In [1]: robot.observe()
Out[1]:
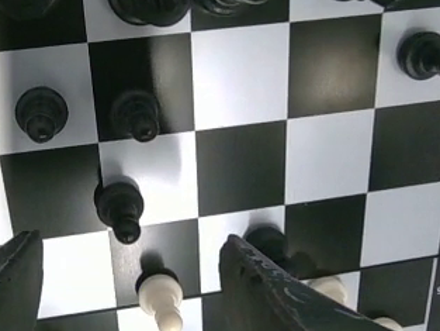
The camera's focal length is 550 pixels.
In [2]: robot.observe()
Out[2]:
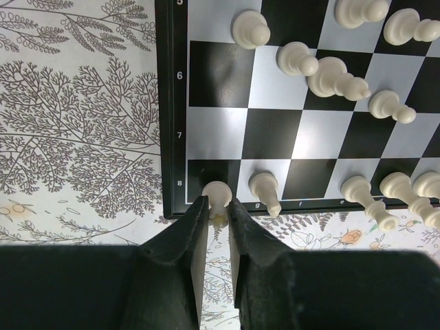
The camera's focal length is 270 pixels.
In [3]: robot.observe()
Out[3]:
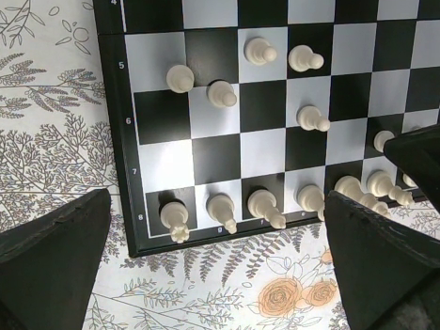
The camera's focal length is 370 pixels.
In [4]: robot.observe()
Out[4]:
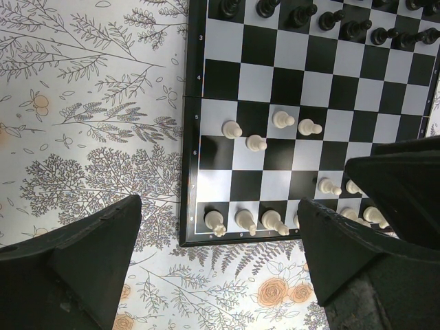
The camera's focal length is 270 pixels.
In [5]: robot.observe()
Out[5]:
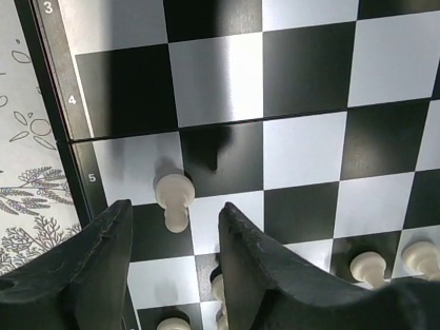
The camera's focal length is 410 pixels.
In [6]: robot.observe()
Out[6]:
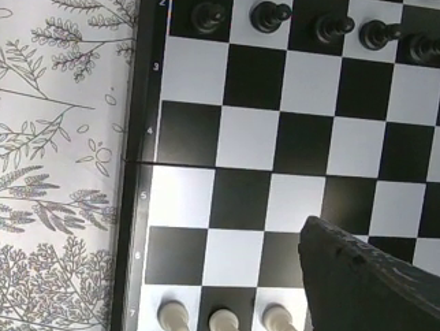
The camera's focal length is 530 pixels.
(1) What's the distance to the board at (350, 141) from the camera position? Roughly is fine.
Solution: 302 millimeters, roughly.
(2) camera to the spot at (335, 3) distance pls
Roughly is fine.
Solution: Looks like 287 millimeters.
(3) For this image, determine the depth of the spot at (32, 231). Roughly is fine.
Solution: Its depth is about 271 millimeters.
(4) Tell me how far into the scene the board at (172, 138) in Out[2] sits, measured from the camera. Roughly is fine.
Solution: I'd say 147 millimeters.
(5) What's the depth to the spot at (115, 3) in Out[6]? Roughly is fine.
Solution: Roughly 268 millimeters from the viewpoint.
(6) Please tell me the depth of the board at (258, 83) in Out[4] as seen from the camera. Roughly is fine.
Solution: 242 millimeters, roughly.
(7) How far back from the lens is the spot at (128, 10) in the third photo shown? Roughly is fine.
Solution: Approximately 191 millimeters.
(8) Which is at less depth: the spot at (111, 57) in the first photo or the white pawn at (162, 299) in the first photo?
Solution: The spot at (111, 57) in the first photo is nearer the lens.
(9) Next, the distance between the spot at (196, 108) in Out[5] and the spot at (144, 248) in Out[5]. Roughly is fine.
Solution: Around 70 millimeters, point to point.
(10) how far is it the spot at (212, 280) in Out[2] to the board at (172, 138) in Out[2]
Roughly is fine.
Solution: Looks like 156 millimeters.
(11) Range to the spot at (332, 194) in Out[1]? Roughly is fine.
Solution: I'd say 205 millimeters.
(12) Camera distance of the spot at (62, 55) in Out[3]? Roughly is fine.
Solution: About 205 millimeters from the camera.
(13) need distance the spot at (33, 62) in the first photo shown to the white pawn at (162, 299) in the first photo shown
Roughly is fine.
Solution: I'd say 91 millimeters.
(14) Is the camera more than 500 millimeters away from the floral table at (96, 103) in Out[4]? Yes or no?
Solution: no
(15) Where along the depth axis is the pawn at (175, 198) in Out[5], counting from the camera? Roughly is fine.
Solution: About 158 millimeters from the camera.
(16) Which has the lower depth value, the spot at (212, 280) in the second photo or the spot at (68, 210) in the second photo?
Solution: the spot at (68, 210) in the second photo
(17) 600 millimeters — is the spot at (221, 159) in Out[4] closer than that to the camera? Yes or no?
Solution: yes
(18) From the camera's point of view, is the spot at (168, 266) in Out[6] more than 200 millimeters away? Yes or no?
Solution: yes
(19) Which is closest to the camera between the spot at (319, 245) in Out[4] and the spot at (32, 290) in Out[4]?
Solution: The spot at (32, 290) in Out[4] sits closer.
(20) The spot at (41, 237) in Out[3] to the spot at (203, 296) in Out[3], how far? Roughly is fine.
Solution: It's about 219 millimeters.
